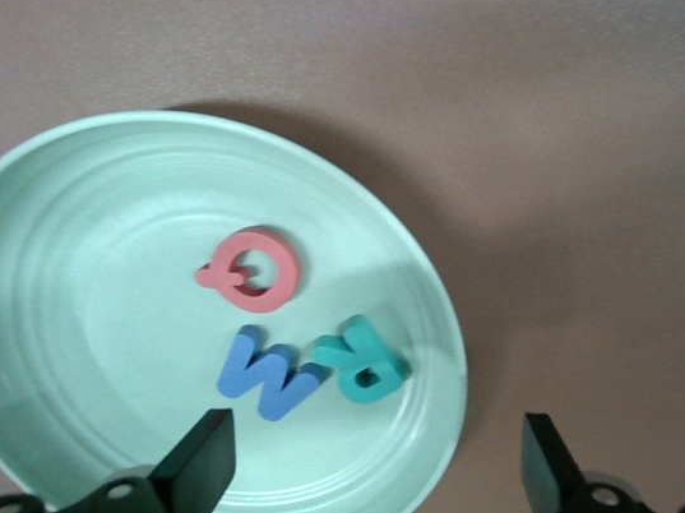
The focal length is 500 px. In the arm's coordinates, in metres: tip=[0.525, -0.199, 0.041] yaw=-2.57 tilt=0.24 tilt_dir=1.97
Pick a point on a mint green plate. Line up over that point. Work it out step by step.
Mint green plate: at (119, 202)
Going straight down, the gripper lands at: (388, 377)
Gap right in the picture ≈ -0.100 m
Gap up in the picture ≈ 0.072 m
Picture right, in the arm's axes = (cos(yaw), sin(yaw)) = (cos(-2.57), sin(-2.57)) = (-0.841, -0.541)
Picture up, in the arm's axes = (-sin(yaw), cos(yaw)) = (0.541, -0.841)
Move = gap right * picture right + gap up * picture up = -0.100 * (-0.841, -0.541) + 0.072 * (0.541, -0.841) = (0.123, -0.006) m
New position = tip + move = (0.525, -0.199) + (0.123, -0.006) = (0.648, -0.205) m
Length of the move = sqrt(0.123^2 + (-0.006)^2) = 0.123 m
Lined up before moving (within 0.02 m)? 0.123 >= 0.02, so no
